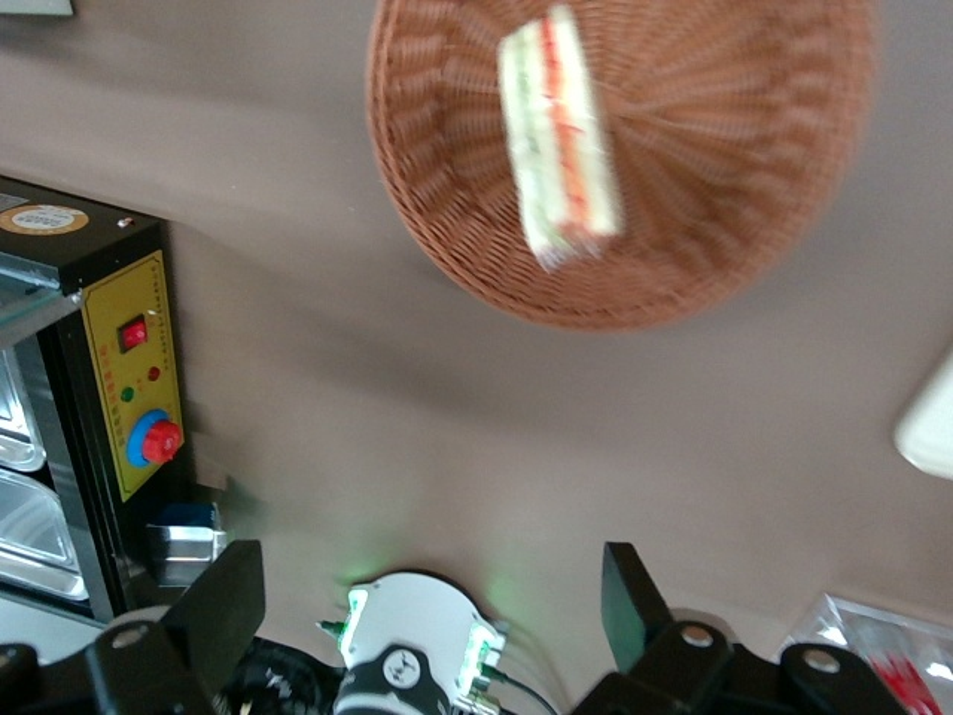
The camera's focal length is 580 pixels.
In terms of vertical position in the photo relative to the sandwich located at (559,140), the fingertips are further down.
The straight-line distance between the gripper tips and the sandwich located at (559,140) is 251 millimetres.
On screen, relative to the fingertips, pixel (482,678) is lower.
